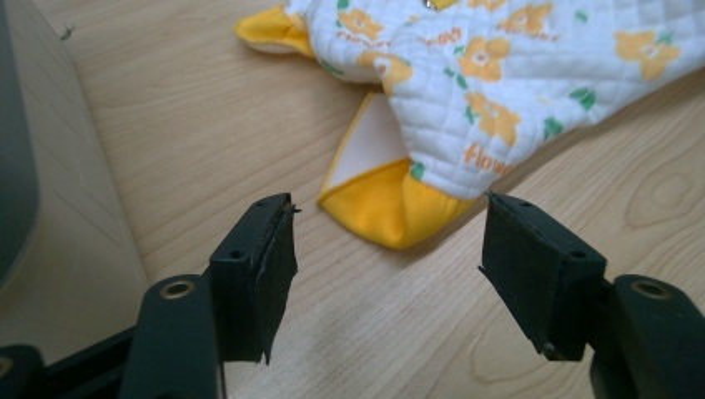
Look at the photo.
(1) Less than 200 millimetres between the lens and pixel (x=190, y=42)?
A. Yes
B. No
Solution: B
(2) Range to pixel (x=255, y=163)?
A. 301 millimetres
B. 191 millimetres
C. 474 millimetres
D. 121 millimetres
Solution: B
(3) what is distance of pixel (x=82, y=122) to the camera
A. 365 millimetres
B. 185 millimetres
Solution: B
(4) Distance between pixel (x=255, y=163) and pixel (x=158, y=20) please
A. 166 millimetres
B. 104 millimetres
Solution: A
